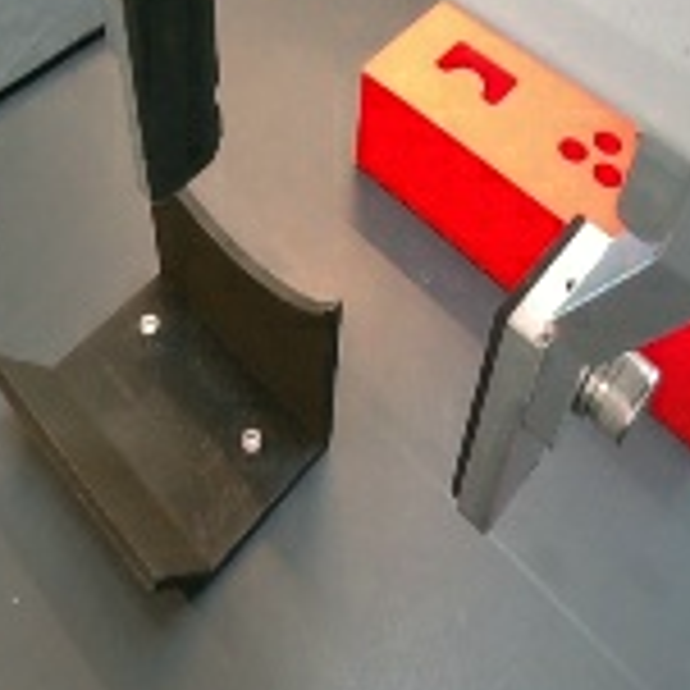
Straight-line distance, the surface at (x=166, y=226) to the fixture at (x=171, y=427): 7.5 cm.
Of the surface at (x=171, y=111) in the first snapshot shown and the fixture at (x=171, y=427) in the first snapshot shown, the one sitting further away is the fixture at (x=171, y=427) in the first snapshot shown.
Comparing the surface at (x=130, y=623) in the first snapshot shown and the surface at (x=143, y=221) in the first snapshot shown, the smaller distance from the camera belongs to the surface at (x=130, y=623) in the first snapshot shown.
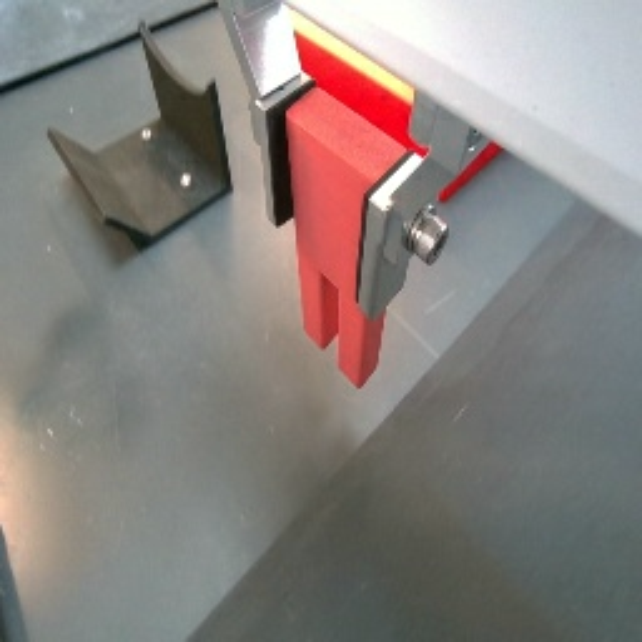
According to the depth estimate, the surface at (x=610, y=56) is 5.5 cm from the camera.
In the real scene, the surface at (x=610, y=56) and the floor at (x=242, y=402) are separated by 21.8 cm, point to point.
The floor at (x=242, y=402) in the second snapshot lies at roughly 24.4 cm from the camera.
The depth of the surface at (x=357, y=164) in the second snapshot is 11.5 cm.
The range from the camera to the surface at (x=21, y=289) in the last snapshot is 29.4 cm.
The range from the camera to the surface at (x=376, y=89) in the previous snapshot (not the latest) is 40.9 cm.
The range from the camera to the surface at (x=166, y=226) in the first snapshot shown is 35.1 cm.
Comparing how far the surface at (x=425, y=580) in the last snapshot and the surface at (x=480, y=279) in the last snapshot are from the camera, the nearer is the surface at (x=425, y=580) in the last snapshot.
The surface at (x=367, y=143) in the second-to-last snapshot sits 43.1 cm from the camera.
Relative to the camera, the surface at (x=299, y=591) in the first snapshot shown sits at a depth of 30.5 cm.
